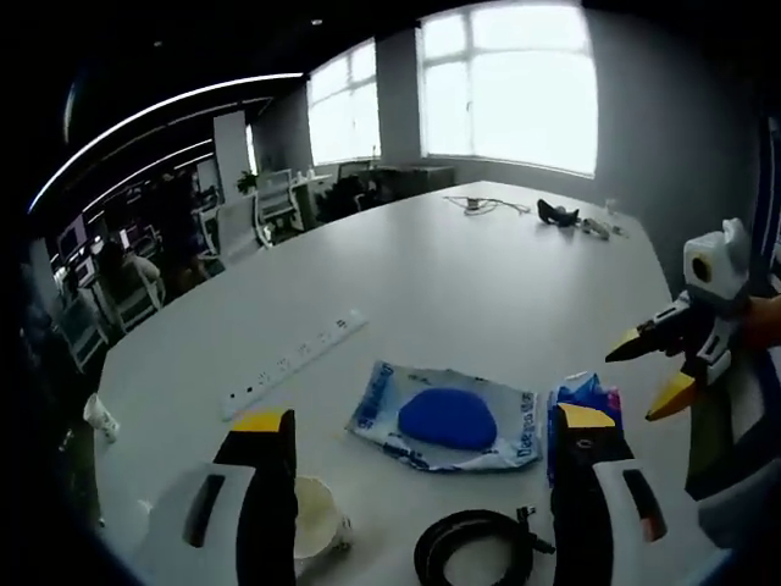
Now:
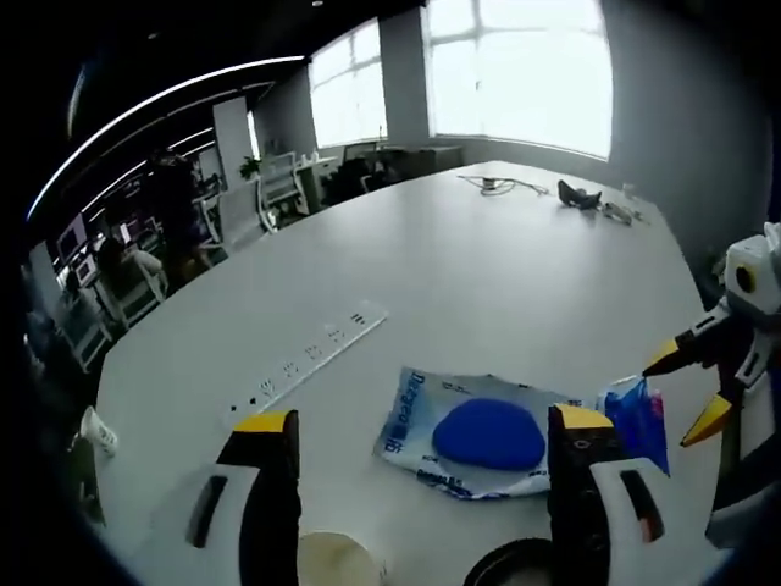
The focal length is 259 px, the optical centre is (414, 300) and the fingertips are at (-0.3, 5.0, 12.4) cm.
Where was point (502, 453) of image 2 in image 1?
[457, 433]
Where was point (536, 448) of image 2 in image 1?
[488, 430]
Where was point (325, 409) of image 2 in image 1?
[311, 395]
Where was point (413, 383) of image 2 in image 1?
[383, 374]
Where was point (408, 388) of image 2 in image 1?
[378, 378]
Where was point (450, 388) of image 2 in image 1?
[416, 379]
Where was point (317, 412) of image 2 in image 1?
[304, 397]
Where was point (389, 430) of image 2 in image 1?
[361, 410]
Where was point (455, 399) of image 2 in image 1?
[419, 388]
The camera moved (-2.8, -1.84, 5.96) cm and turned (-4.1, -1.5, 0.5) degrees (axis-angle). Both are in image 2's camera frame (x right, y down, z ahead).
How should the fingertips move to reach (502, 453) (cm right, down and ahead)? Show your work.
In image 1: (457, 433)
Lens distortion: too large to triangulate
Estimated depth ≈ 20.3 cm
Right of the camera ≈ 8.3 cm
Down from the camera ≈ 14.4 cm
Offset = (right, down, depth) − fingertips = (8.3, 14.4, 20.3) − (-0.3, 5.0, 12.4) = (8.6, 9.4, 7.9) cm
If I closed now, would that point be between the fingertips? no
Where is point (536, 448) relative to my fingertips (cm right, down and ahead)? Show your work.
In image 1: (488, 430)
Lens distortion: too large to triangulate
Estimated depth ≈ 20.0 cm
Right of the camera ≈ 11.8 cm
Down from the camera ≈ 14.3 cm
Offset = (right, down, depth) − fingertips = (11.8, 14.3, 20.0) − (-0.3, 5.0, 12.4) = (12.1, 9.3, 7.6) cm
If I closed now, would that point be between the fingertips? no
